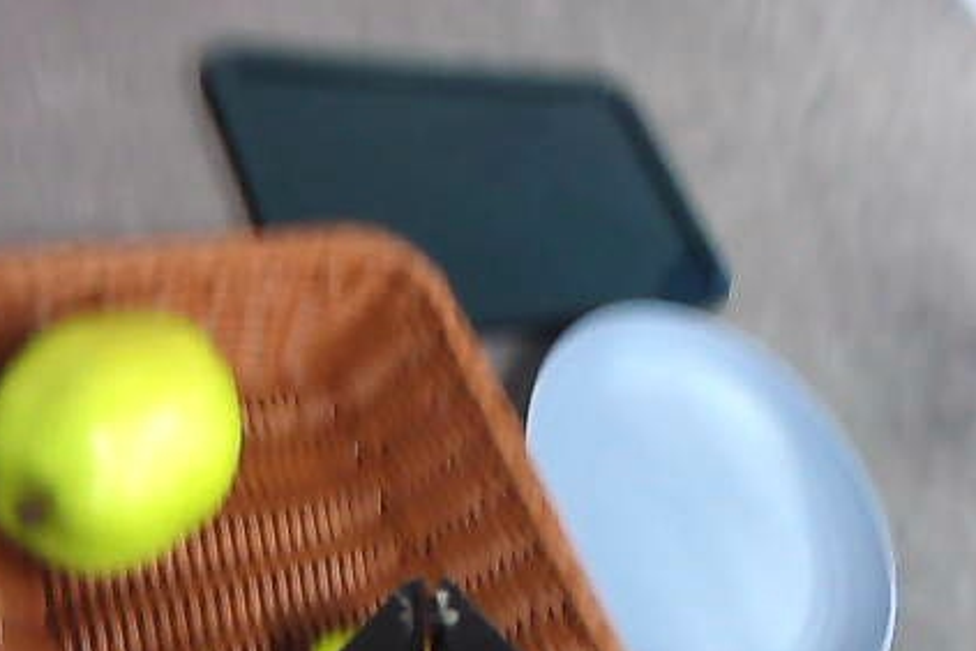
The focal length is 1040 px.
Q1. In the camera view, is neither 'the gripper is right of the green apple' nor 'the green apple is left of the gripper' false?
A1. Yes

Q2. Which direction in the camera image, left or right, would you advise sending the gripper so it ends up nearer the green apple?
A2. Left

